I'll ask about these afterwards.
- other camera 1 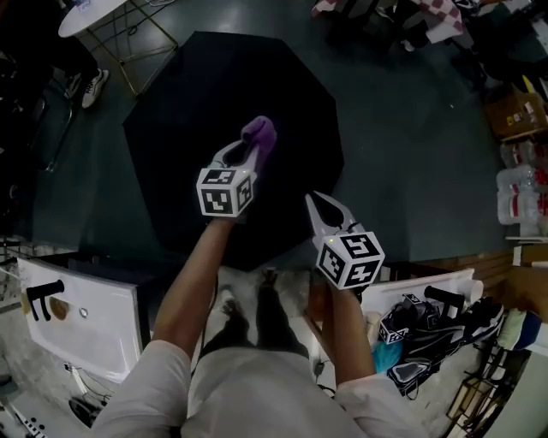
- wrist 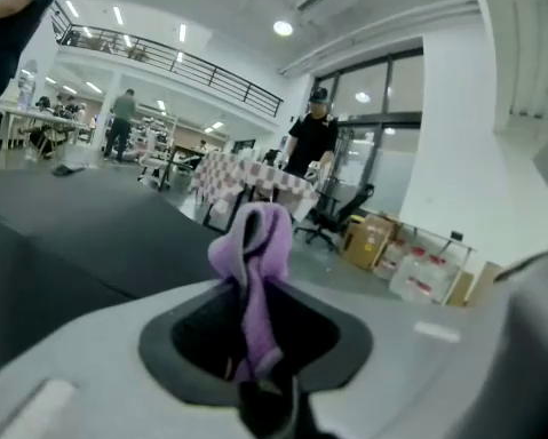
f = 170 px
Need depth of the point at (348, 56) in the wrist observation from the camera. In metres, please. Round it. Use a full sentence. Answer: Looking through the camera, the point at (348, 56) in the wrist observation is about 3.2 m away.
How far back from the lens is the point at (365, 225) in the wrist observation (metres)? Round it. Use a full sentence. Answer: The point at (365, 225) in the wrist observation lies at roughly 2.6 m from the camera.
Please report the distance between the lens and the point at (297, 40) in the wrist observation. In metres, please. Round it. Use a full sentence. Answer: The point at (297, 40) in the wrist observation is at a depth of 3.7 m.
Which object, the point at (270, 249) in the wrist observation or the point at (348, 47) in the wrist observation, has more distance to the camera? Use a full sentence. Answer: Of the point at (270, 249) in the wrist observation and the point at (348, 47) in the wrist observation, the one farther from the camera is the point at (348, 47) in the wrist observation.
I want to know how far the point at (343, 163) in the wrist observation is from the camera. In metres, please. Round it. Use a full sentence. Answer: From where the picture was taken, the point at (343, 163) in the wrist observation is about 3.9 m away.
